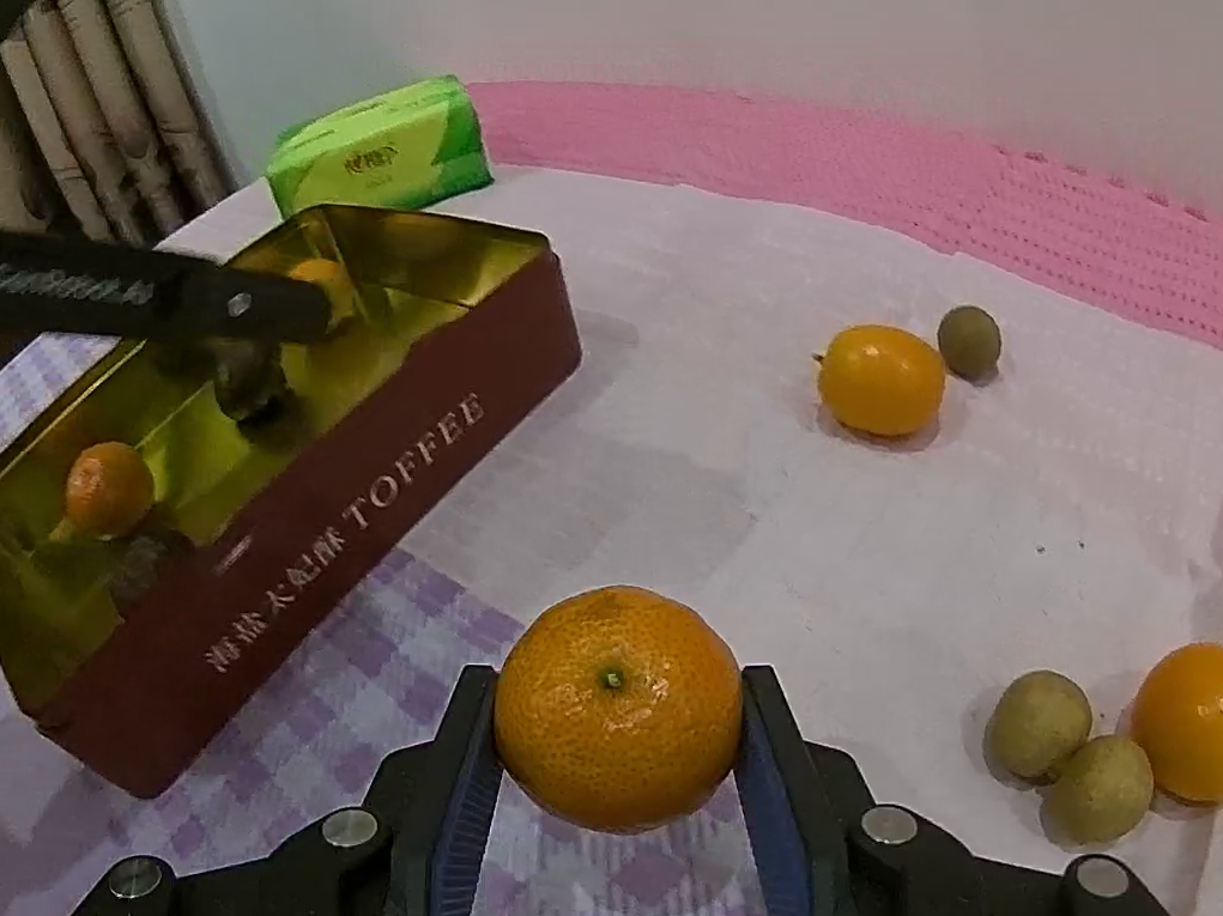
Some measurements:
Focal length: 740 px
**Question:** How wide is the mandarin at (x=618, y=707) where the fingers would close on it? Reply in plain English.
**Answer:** Just about 3.7 cm.

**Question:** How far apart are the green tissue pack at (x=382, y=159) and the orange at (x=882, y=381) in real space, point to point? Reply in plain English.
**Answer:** Looks like 32.5 cm.

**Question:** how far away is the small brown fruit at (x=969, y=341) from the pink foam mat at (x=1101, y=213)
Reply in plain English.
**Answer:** Somewhere around 18.4 cm.

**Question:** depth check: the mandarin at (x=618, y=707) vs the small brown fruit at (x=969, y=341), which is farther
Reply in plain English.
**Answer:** Probably the small brown fruit.

